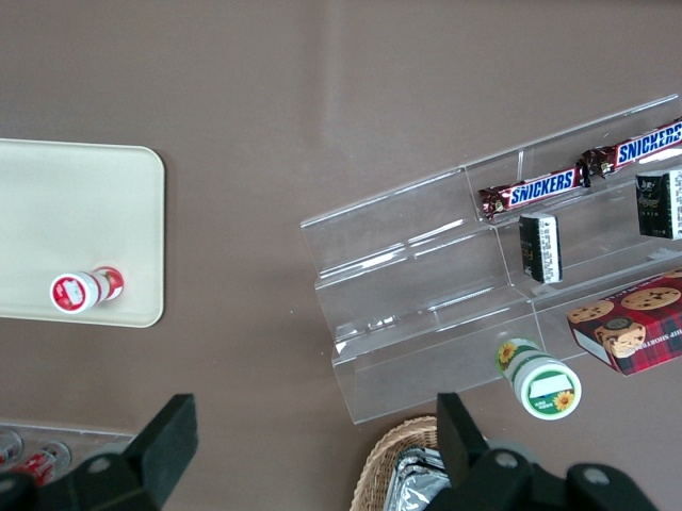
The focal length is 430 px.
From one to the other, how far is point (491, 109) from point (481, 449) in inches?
21.15

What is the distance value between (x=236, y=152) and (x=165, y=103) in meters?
0.114

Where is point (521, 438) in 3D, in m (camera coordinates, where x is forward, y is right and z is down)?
(0.627, 0.256, 0.274)

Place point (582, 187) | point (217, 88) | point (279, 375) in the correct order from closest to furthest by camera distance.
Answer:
point (582, 187)
point (217, 88)
point (279, 375)

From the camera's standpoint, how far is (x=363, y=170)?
57.7 cm

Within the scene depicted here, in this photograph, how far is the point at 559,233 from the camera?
57.1 cm

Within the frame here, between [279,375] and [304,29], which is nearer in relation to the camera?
[304,29]

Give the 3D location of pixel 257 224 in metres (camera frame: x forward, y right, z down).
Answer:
(0.595, -0.127, -0.040)

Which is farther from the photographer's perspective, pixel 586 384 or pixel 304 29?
pixel 586 384

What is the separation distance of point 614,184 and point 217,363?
58.8cm

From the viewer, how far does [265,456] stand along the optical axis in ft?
2.124

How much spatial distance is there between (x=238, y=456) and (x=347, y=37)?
0.624m

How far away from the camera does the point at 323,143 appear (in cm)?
57.5

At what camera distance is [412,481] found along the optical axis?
56.6cm

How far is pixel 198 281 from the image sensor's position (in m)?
0.610

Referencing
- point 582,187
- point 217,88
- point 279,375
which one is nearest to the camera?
point 582,187

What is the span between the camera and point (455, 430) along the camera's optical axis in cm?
11.7

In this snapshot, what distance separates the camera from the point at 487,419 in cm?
62.4

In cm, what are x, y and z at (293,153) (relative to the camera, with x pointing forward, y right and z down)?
(57.9, -7.4, -13.5)

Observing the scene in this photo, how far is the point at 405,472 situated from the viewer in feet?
1.864

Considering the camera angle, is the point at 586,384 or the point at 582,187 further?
the point at 586,384

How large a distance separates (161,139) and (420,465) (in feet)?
1.858

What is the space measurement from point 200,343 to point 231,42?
422 mm
